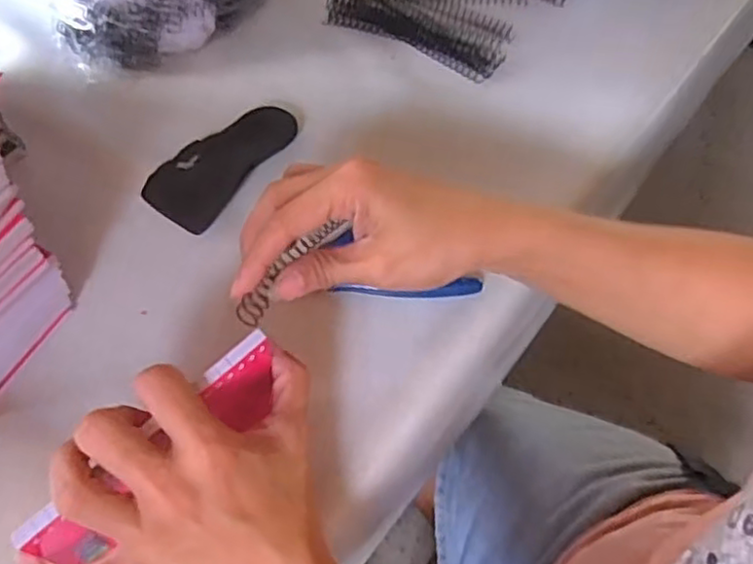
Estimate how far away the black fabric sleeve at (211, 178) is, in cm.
48.1
